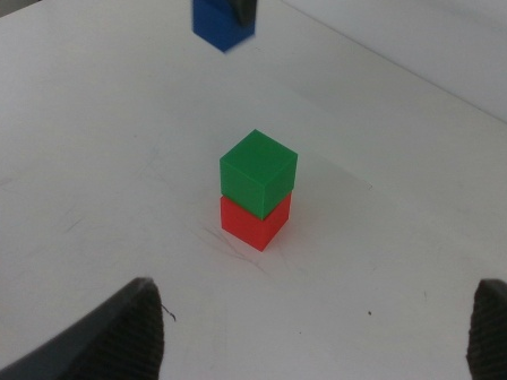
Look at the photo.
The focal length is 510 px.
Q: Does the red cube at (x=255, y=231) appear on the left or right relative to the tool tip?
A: Left
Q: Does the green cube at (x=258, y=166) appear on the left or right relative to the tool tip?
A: Left
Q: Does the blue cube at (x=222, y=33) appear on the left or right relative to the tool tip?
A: Left
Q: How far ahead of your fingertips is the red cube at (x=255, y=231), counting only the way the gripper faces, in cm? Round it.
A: 35 centimetres
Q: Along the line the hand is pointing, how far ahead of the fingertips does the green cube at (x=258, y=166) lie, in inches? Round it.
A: 12 inches
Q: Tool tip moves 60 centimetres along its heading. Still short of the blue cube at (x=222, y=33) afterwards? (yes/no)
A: No
